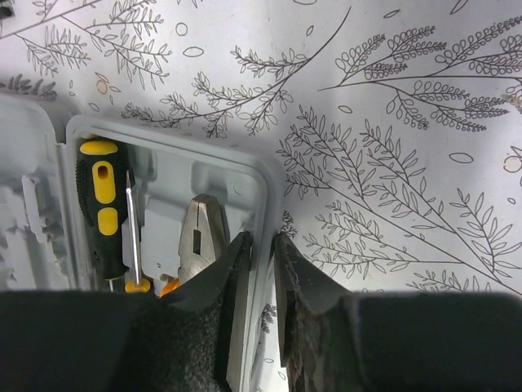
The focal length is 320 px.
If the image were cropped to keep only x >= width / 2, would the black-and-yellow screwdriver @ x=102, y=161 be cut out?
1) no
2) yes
2
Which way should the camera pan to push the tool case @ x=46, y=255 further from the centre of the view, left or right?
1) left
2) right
2
